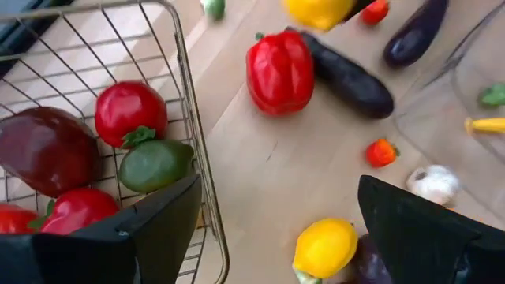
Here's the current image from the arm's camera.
Estimate the small red pepper at column 279, row 58's real width, not how big it looks in the image. Measure in m. Return JSON.
=> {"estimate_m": 0.066}
Let me know the depth of the small red pepper at column 279, row 58. Measure in m. Return JSON.
=> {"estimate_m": 0.246}
